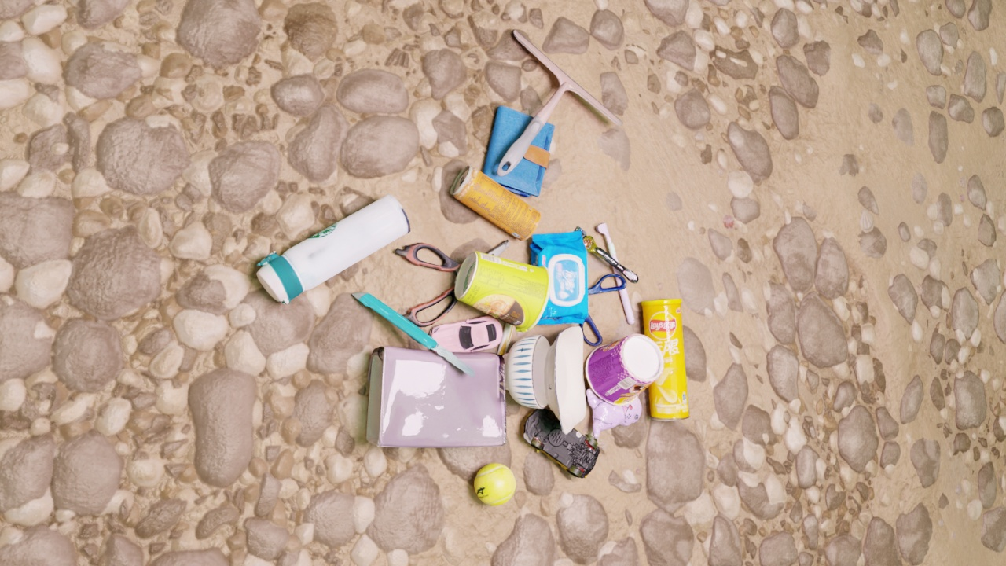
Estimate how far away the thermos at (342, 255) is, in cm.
104.2
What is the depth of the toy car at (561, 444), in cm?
120.1
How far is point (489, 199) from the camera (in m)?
1.136
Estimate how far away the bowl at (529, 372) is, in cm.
115.5
